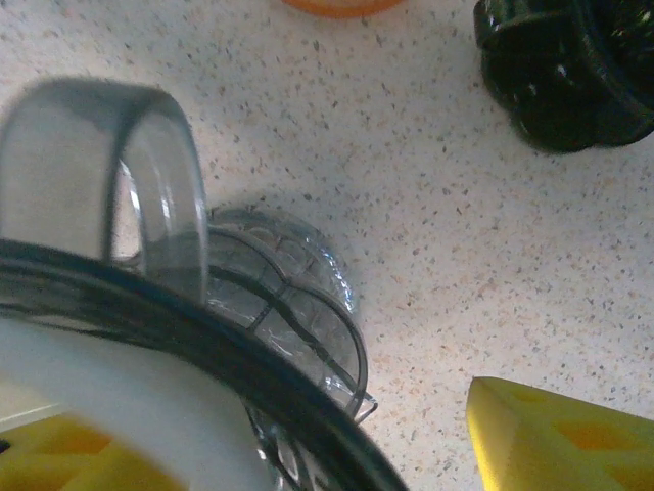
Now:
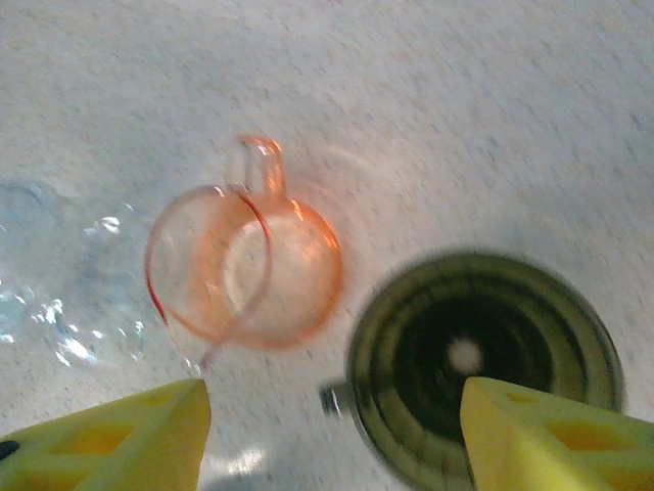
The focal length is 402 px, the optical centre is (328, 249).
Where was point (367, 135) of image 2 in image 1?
out of view
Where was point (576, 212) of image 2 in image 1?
out of view
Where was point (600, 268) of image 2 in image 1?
out of view
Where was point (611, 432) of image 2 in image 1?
on the gripper
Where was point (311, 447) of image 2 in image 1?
[369, 161]
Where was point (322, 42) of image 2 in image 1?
out of view
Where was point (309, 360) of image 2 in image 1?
[378, 50]
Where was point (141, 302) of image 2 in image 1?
out of view
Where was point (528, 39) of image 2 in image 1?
out of view
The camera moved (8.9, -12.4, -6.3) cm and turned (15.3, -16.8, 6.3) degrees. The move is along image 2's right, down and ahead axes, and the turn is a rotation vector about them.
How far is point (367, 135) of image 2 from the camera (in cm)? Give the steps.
In image 1: out of view, so can't triangulate
Depth ≈ 27.7 cm
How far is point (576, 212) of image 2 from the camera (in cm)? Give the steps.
In image 1: out of view, so can't triangulate
Depth ≈ 23.2 cm
